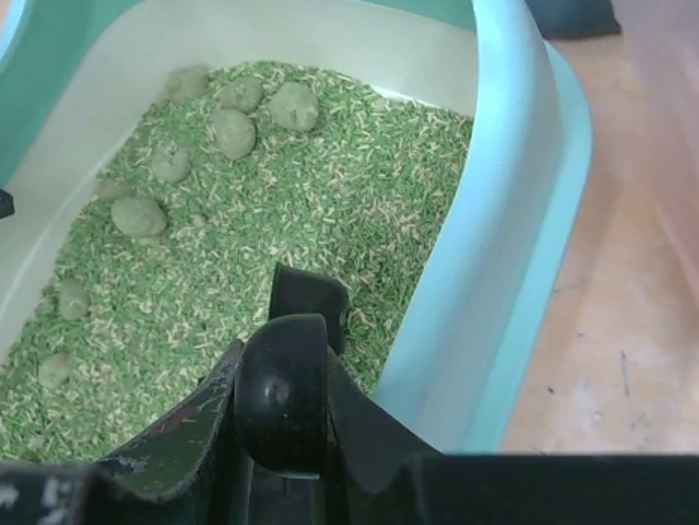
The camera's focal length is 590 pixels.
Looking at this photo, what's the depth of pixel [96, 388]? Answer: 38.1 cm
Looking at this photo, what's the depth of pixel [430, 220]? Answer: 35.5 cm
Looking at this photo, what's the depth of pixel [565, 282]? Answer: 35.0 cm
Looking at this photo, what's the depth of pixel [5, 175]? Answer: 36.1 cm
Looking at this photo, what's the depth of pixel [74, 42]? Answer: 36.4 cm
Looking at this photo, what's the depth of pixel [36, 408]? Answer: 38.2 cm
